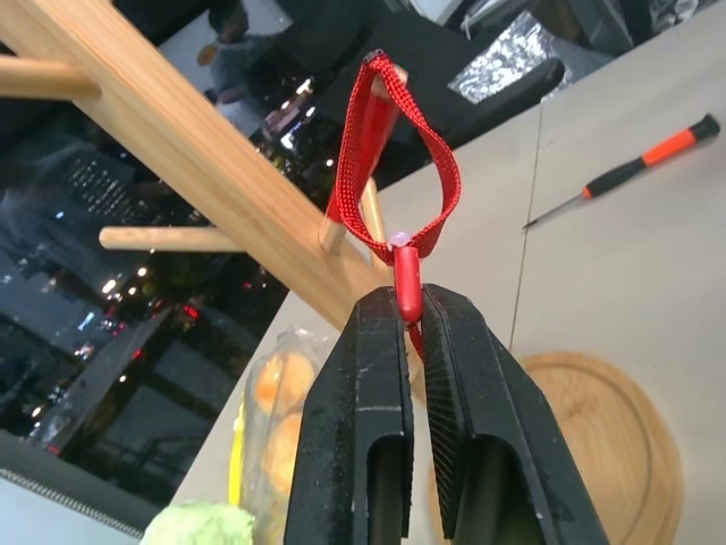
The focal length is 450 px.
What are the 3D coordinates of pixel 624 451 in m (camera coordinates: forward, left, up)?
(0.197, -0.116, -0.079)

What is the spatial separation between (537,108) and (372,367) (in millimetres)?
557

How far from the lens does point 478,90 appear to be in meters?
1.071

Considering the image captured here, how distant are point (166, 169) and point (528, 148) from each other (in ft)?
1.421

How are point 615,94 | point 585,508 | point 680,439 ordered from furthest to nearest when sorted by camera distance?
1. point 615,94
2. point 680,439
3. point 585,508

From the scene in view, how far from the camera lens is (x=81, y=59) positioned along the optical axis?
11.9 centimetres

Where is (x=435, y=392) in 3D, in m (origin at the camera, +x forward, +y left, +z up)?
(0.075, -0.012, -0.020)

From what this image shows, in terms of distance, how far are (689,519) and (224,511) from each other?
28.5 centimetres

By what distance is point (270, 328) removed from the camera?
2.167 ft

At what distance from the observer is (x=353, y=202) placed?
12.4cm

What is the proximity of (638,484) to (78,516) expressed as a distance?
2.738ft

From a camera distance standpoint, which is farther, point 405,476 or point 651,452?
point 651,452

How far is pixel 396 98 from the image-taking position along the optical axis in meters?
0.100

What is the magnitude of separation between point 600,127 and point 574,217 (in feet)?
0.404

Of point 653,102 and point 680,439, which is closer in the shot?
point 680,439

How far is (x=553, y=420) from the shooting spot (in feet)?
0.213

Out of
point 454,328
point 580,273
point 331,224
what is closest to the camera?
point 454,328

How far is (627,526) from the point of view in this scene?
0.179m

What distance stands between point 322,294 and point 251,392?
0.333 meters

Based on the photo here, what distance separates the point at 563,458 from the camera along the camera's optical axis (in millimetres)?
60

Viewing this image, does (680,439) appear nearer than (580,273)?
Yes

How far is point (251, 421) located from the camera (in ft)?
1.427

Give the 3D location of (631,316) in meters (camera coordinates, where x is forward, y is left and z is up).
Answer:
(0.255, -0.154, -0.025)
